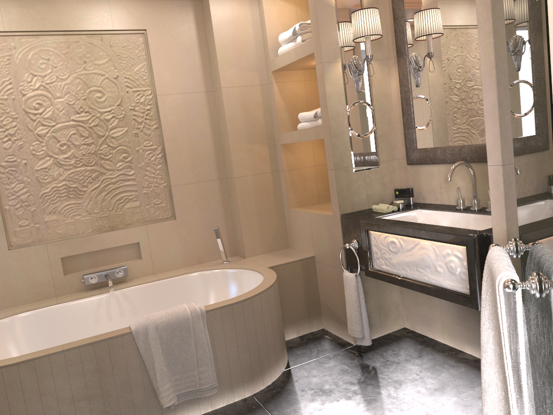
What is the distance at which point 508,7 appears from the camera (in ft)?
5.54

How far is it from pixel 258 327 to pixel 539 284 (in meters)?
1.79

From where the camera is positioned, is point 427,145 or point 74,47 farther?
point 74,47

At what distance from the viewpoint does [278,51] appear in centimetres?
334

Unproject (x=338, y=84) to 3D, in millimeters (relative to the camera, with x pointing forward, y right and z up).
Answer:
(2909, 376, 749)

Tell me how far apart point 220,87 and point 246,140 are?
0.42 meters

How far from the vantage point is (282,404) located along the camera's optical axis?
248 cm

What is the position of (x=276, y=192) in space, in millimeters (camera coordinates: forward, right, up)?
(3613, 2, 112)

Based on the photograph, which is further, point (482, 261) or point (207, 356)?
point (207, 356)

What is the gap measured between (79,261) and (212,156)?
3.84ft

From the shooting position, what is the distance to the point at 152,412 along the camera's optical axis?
237 centimetres

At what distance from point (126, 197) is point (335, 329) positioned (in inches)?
66.8

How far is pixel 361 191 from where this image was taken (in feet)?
9.93

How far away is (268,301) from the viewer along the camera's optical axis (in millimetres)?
2723

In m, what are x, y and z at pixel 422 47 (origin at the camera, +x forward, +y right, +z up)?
(2.76, 0.84, 0.92)

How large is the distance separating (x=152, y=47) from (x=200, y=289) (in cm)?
170

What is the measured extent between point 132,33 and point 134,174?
958 mm

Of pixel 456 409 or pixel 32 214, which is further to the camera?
pixel 32 214

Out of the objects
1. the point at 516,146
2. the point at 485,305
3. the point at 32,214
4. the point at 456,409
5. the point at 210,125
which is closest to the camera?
the point at 485,305

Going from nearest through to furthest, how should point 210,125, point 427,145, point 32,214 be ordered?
point 427,145
point 32,214
point 210,125

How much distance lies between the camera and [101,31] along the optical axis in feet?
10.4

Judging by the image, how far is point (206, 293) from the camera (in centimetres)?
332

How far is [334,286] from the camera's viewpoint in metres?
3.18
